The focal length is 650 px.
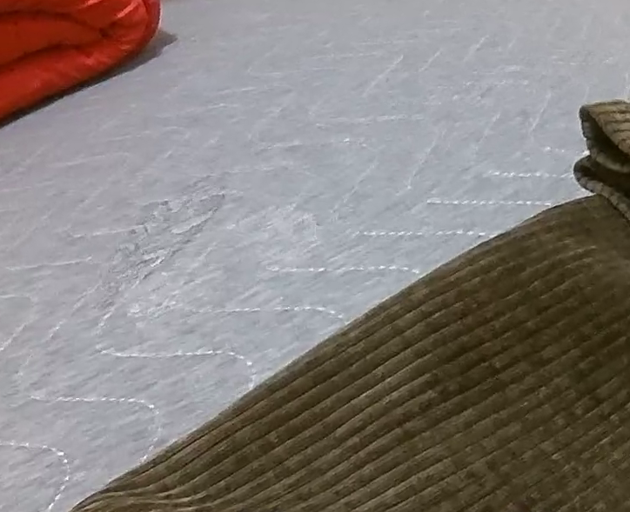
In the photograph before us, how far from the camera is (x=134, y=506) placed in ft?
0.67

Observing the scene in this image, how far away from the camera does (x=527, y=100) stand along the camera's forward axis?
1.669ft

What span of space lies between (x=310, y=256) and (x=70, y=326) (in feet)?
0.51

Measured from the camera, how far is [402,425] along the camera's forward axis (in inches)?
8.38

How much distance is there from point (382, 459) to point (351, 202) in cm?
24.3

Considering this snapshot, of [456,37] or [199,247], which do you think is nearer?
[199,247]

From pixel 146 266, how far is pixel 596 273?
0.28 meters

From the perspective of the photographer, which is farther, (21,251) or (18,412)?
(21,251)

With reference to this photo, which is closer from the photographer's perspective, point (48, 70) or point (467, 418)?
point (467, 418)

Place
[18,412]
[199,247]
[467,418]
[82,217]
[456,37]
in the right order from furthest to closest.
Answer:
1. [456,37]
2. [82,217]
3. [199,247]
4. [18,412]
5. [467,418]

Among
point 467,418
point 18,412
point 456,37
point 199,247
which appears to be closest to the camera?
point 467,418

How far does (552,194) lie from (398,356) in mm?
224

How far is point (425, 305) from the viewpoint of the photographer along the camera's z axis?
23.6 cm

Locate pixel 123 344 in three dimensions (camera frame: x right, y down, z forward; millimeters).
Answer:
(-111, 48, 360)

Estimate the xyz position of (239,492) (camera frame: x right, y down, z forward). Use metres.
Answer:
(-0.026, 0.078, 0.204)

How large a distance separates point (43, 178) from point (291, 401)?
44.0 cm

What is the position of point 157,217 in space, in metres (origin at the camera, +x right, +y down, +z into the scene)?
(-0.115, -0.030, 0.462)

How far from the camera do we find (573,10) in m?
0.68

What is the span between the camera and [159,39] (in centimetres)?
82.8

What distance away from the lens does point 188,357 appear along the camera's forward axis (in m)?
0.34

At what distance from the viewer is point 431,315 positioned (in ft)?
0.77

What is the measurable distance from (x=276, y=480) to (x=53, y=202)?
0.40 metres

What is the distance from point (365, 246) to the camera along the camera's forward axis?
15.30 inches
